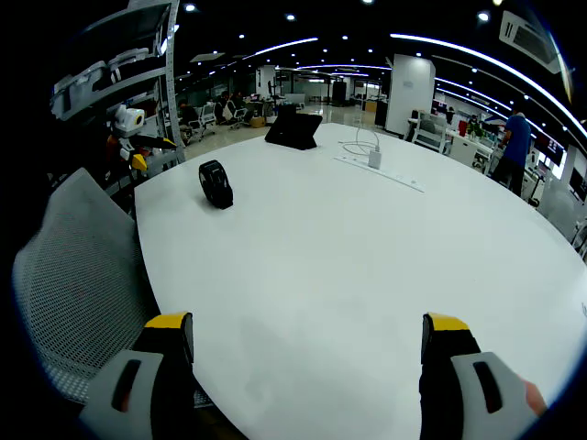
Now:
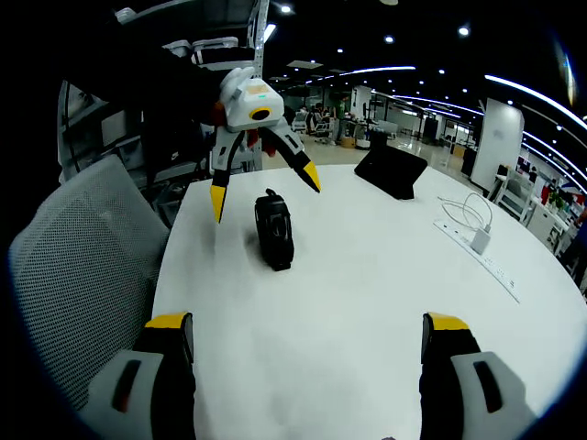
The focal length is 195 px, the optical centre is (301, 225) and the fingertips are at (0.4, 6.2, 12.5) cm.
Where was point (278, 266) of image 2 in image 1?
[224, 205]
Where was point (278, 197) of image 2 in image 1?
[213, 160]
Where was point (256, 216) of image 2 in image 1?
[201, 179]
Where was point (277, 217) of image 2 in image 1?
[217, 170]
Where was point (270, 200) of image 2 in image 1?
[208, 163]
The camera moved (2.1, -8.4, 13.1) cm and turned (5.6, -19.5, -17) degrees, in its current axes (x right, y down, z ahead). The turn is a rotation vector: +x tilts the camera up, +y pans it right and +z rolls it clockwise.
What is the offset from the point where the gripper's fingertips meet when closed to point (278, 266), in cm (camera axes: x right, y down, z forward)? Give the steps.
Match in image 1: (224, 205)
Lens distortion: too large to triangulate
Depth by eye ≈ 27.1 cm
Right of the camera = (x - centre x) * depth / focal length = (278 - 301) * 27.1 / 195 = -3.2 cm
Down from the camera = (y - centre y) * depth / focal length = (266 - 225) * 27.1 / 195 = 5.7 cm
From the fingertips = (right, down, depth) - fingertips = (-3.2, 5.7, 27.1) - (0.4, 6.2, 12.5) = (-3.6, -0.5, 14.6) cm
Would the fingertips close on that exact spot? no
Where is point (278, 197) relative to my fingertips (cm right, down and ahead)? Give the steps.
Match in image 1: (213, 160)
Lens distortion: too large to triangulate
Depth by eye ≈ 28.2 cm
Right of the camera = (x - centre x) * depth / focal length = (278 - 301) * 28.2 / 195 = -3.3 cm
Down from the camera = (y - centre y) * depth / focal length = (197 - 225) * 28.2 / 195 = -4.0 cm
From the fingertips = (right, down, depth) - fingertips = (-3.3, -4.0, 28.2) - (0.4, 6.2, 12.5) = (-3.7, -10.2, 15.7) cm
Would the fingertips close on that exact spot? no
